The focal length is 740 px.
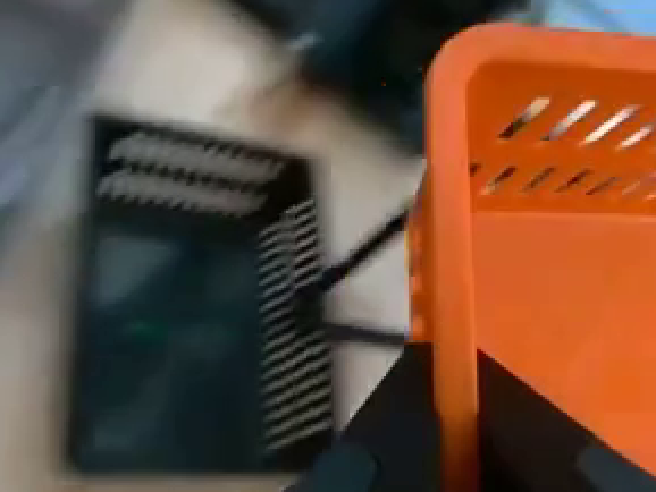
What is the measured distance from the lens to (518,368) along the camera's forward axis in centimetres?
16.6

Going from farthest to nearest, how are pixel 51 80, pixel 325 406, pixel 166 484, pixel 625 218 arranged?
pixel 51 80, pixel 325 406, pixel 166 484, pixel 625 218

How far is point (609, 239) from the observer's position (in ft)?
0.572

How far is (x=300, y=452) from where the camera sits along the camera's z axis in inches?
13.40

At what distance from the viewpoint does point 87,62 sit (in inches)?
16.01

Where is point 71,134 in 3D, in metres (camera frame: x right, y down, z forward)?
(-0.128, -0.056, 0.381)

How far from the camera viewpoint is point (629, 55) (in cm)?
10.3

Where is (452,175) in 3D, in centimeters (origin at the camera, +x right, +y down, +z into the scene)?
(1.6, -0.9, 9.3)

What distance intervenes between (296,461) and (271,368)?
4.9 cm

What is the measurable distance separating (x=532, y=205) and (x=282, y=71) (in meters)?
0.327

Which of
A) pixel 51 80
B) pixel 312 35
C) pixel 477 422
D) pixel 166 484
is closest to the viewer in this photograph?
pixel 477 422

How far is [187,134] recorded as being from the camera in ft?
1.166

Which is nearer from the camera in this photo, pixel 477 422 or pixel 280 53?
pixel 477 422

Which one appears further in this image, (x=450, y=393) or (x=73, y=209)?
(x=73, y=209)

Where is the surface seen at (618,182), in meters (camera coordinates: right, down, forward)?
(0.062, -0.014, 0.153)

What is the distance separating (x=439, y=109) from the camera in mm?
96

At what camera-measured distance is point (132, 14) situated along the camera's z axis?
43.7 centimetres

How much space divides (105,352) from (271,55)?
0.224 m

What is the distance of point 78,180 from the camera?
1.213 feet

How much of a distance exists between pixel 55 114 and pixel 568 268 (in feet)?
0.970

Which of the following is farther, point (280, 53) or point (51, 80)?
point (280, 53)

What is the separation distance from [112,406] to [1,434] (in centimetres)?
4.4

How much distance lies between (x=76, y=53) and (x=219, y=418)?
8.29 inches
